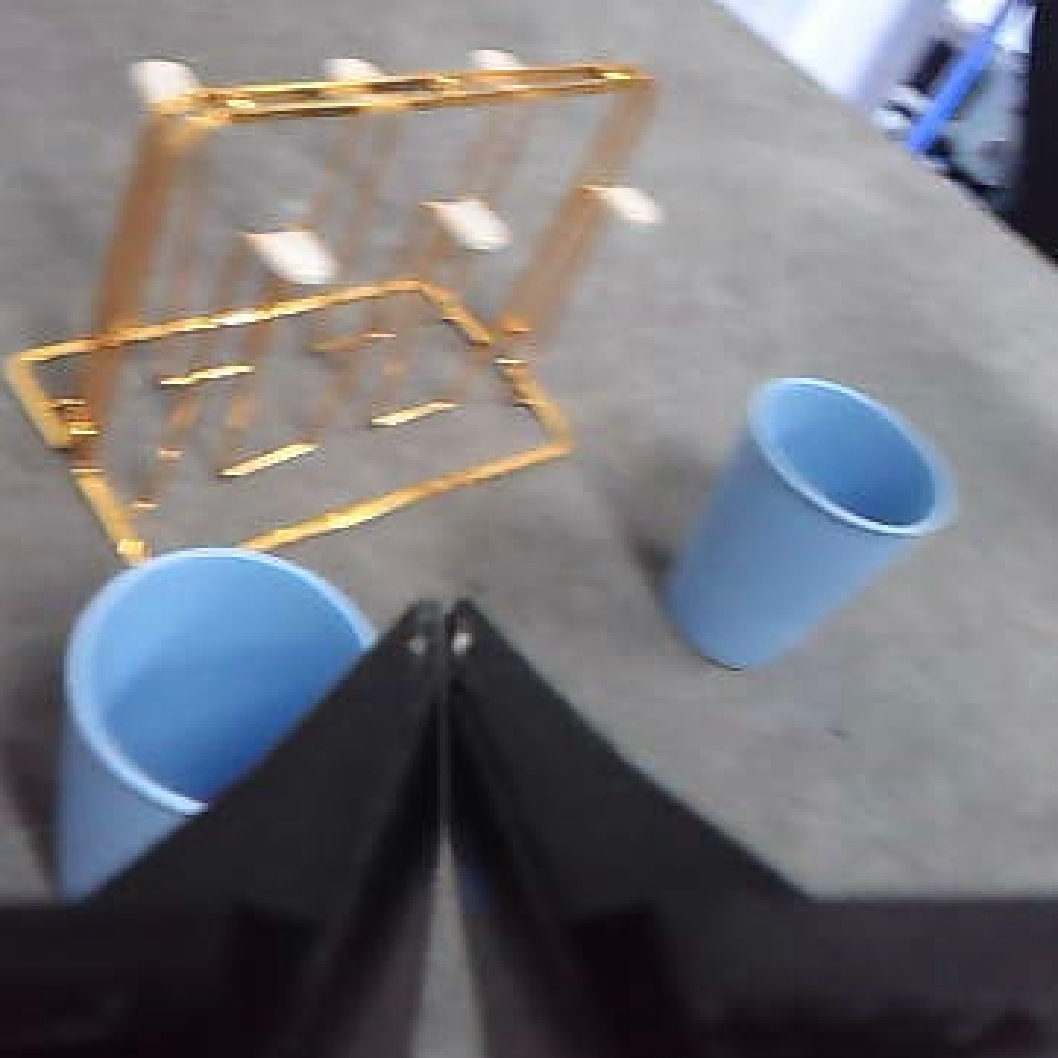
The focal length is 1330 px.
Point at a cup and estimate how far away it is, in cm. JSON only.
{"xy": [775, 508], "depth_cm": 49.4}
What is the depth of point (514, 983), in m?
0.09
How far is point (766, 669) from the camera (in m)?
0.57
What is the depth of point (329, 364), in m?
0.61
